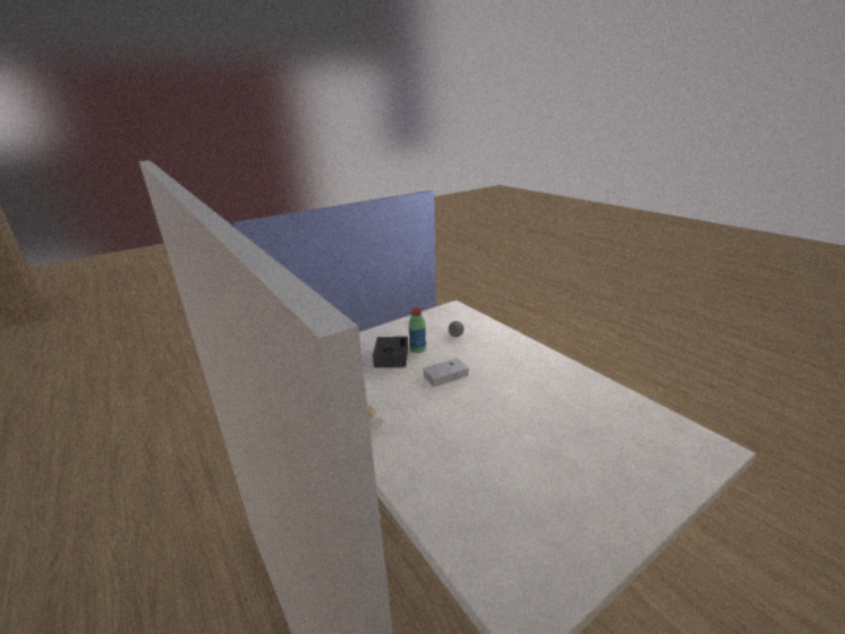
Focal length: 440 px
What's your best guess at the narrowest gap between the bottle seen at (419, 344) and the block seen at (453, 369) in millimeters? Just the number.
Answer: 111
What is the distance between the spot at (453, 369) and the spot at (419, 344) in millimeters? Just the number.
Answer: 158
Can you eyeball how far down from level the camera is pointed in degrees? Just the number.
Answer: 26
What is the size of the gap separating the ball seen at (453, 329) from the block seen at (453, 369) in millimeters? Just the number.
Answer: 141
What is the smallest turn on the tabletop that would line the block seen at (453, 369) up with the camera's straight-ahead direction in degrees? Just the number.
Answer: 65
